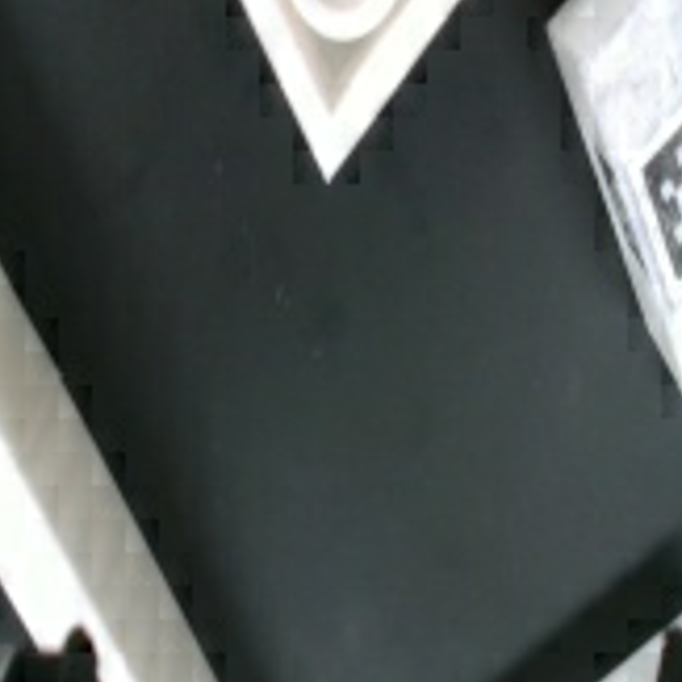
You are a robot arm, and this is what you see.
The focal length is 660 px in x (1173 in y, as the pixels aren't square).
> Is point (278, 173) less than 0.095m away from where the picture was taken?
no
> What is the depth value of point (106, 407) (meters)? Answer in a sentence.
Measured from the camera, point (106, 407) is 0.206m away.
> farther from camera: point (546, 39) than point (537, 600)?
no
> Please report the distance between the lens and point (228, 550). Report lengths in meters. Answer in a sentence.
Point (228, 550) sits 0.217m from the camera.
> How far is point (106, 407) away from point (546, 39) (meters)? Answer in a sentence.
The straight-line distance between point (106, 407) and point (546, 39) is 0.143m.
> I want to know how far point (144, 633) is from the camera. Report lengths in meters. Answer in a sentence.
Looking through the camera, point (144, 633) is about 0.204m away.
